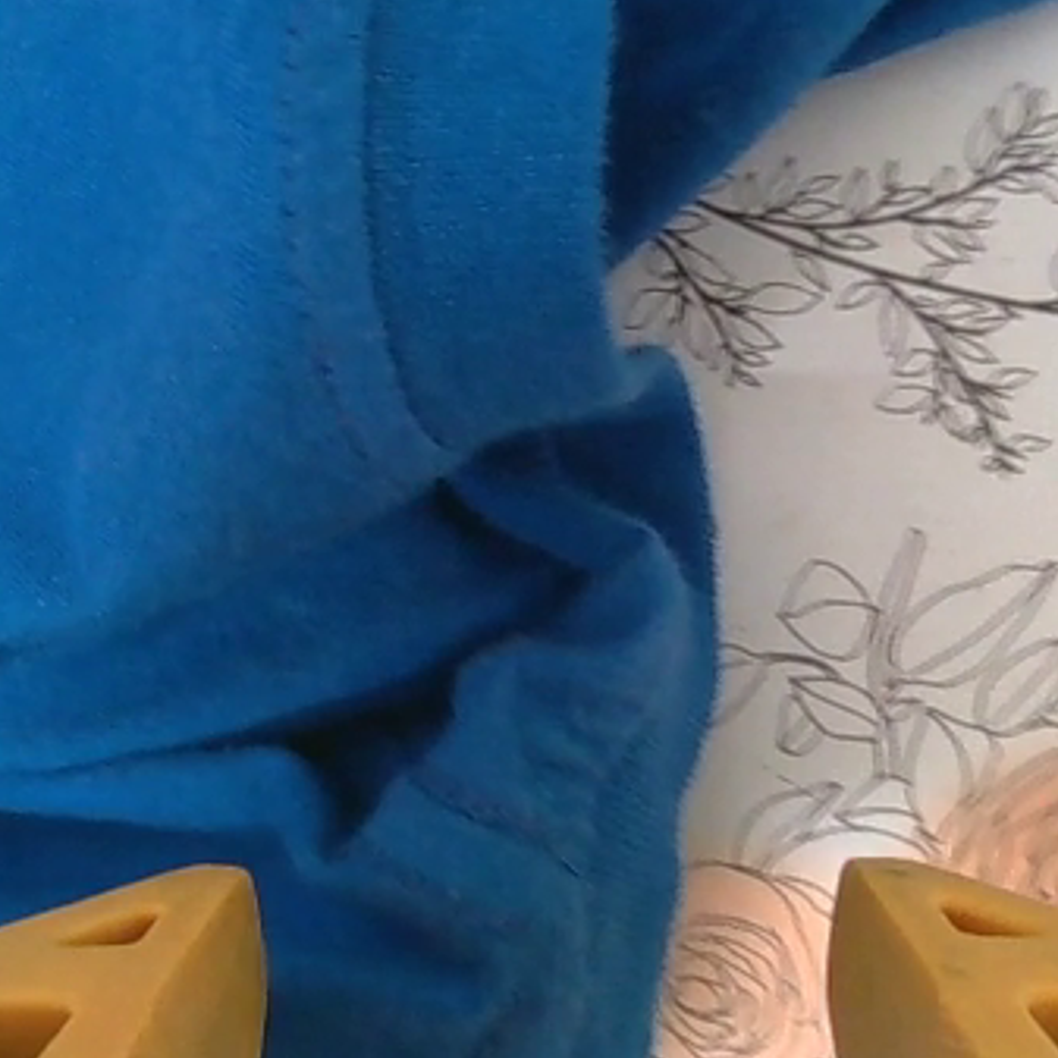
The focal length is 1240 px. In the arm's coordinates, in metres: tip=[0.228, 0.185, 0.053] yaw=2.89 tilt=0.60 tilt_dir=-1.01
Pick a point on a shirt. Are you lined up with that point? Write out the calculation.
Shirt: pixel (510, 767)
Where the gripper would land, going straight down: (664, 828)
Offset right in the picture ≈ -0.009 m
Offset up in the picture ≈ 0.008 m
Picture right, in the arm's axes = (cos(yaw), sin(yaw)) = (cos(2.89), sin(2.89)) = (-0.969, 0.249)
Picture up, in the arm's axes = (-sin(yaw), cos(yaw)) = (-0.249, -0.969)
Move = offset right × picture right + offset up × picture up = -0.009 × (-0.969, 0.249) + 0.008 × (-0.249, -0.969) = (0.007, -0.010) m
Goal = tip + move = (0.228, 0.185) + (0.007, -0.010) = (0.235, 0.175) m
Length of the move = √(0.007² + (-0.010)²) = 0.012 m
Lined up (within 0.02 m)? 0.012 < 0.02, so yes
